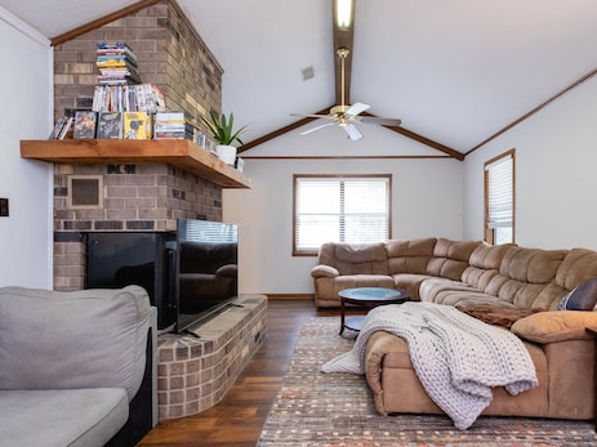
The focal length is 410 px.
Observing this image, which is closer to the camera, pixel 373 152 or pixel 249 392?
pixel 249 392

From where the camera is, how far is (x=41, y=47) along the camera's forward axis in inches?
110

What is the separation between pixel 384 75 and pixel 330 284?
281 cm

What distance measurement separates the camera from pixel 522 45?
323cm

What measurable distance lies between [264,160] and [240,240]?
138cm

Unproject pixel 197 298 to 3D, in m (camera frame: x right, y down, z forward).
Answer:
(-0.70, 0.53, 2.95)

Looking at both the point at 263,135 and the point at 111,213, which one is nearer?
the point at 111,213

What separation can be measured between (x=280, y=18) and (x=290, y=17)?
92mm

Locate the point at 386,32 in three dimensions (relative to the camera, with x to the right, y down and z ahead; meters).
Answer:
(0.83, -1.77, 3.76)

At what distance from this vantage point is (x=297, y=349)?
3.65m

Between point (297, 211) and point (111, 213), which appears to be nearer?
point (111, 213)

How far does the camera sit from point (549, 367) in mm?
2113

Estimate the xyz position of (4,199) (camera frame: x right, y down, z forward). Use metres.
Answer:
(-1.65, -0.14, 2.48)

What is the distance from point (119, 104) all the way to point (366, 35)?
2420 millimetres

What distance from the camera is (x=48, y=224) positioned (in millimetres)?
2842

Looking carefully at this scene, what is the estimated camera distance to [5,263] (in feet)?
8.18

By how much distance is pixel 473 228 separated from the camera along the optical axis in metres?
6.15

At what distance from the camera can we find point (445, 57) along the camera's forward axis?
12.6 feet

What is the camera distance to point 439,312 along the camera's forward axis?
2853 mm

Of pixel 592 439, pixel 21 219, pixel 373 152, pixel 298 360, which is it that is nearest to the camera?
pixel 592 439

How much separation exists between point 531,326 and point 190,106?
2808 millimetres

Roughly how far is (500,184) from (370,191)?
213cm

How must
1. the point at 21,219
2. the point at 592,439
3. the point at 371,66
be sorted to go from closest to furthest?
the point at 592,439
the point at 21,219
the point at 371,66
